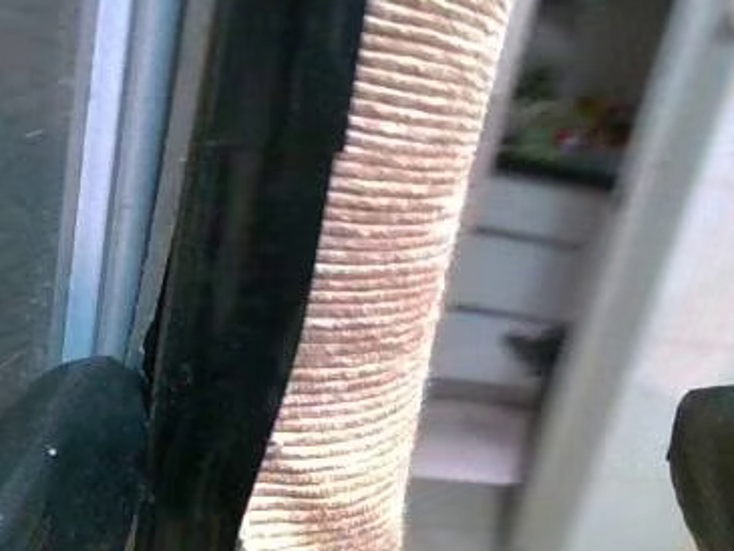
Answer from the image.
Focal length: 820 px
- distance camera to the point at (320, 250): 8 centimeters
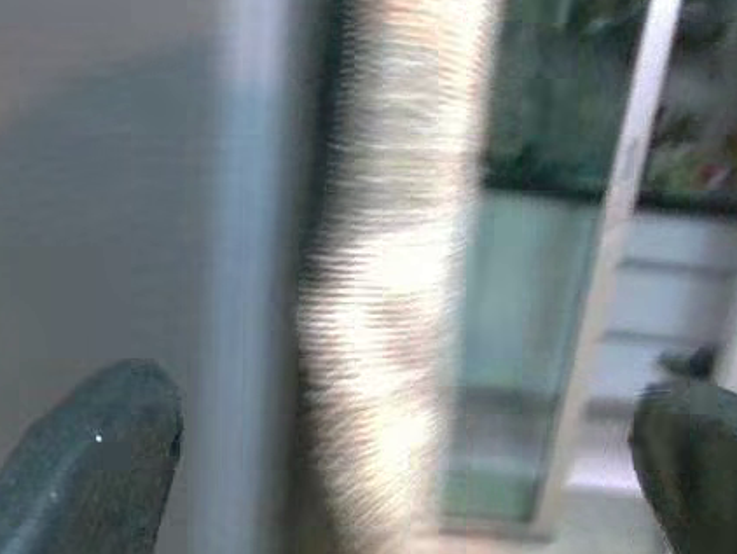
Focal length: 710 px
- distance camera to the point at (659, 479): 9 centimeters
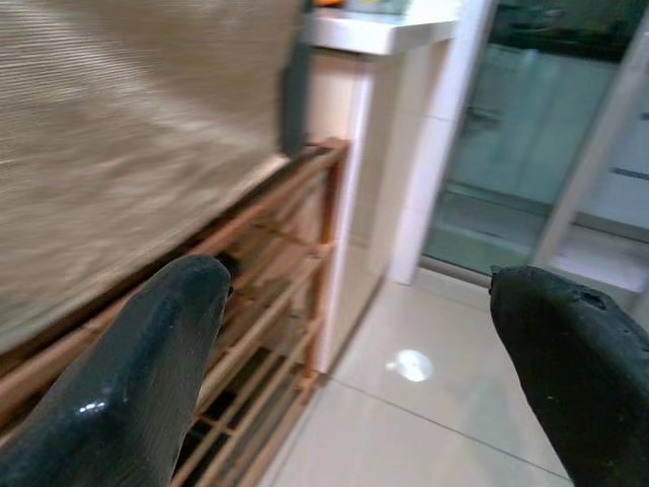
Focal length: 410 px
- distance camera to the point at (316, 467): 85 centimeters
